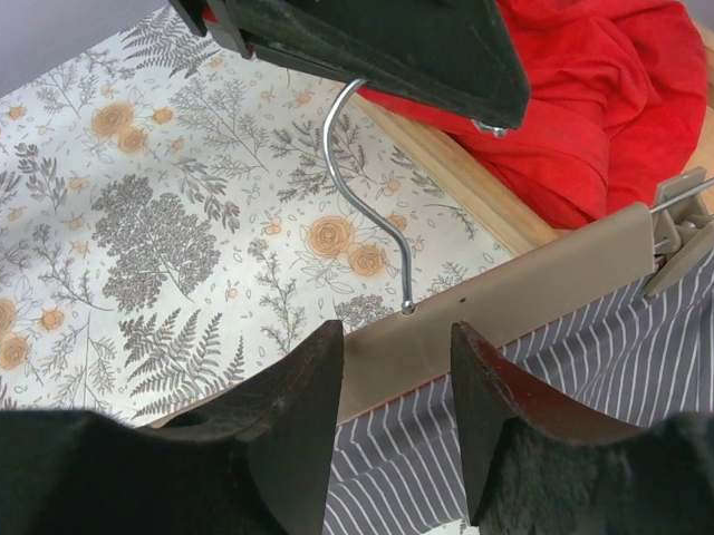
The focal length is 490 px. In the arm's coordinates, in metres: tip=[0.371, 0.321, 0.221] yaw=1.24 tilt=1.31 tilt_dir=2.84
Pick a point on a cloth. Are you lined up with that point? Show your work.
Cloth: pixel (611, 55)
Where the gripper would land if it went straight down: (401, 346)
Offset right in the image ≈ 0.154 m
Offset up in the image ≈ 0.269 m
Image right, in the arm's axes = (cos(yaw), sin(yaw)) = (cos(1.24), sin(1.24)) = (0.325, 0.946)
Image up, in the arm's axes = (-sin(yaw), cos(yaw)) = (-0.946, 0.325)
Move = offset right · image right + offset up · image up = 0.154 · (0.325, 0.946) + 0.269 · (-0.946, 0.325) = (-0.204, 0.233) m
Target = tip + move = (0.371, 0.321) + (-0.204, 0.233) = (0.167, 0.554) m
Distance to move = √((-0.204)² + 0.233²) = 0.310 m
Lined up (within 0.02 m)? 0.310 ≥ 0.02, so no
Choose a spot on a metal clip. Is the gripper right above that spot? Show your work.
Metal clip: pixel (691, 229)
Where the gripper would land if it went straight down: (401, 346)
Offset right in the image ≈ 0.113 m
Offset up in the image ≈ 0.047 m
Image right, in the arm's axes = (cos(yaw), sin(yaw)) = (cos(1.24), sin(1.24)) = (0.325, 0.946)
Image up, in the arm's axes = (-sin(yaw), cos(yaw)) = (-0.946, 0.325)
Move = offset right · image right + offset up · image up = 0.113 · (0.325, 0.946) + 0.047 · (-0.946, 0.325) = (-0.008, 0.122) m
Target = tip + move = (0.371, 0.321) + (-0.008, 0.122) = (0.363, 0.443) m
Distance to move = √((-0.008)² + 0.122²) = 0.122 m
Lined up (within 0.02 m)? 0.122 ≥ 0.02, so no
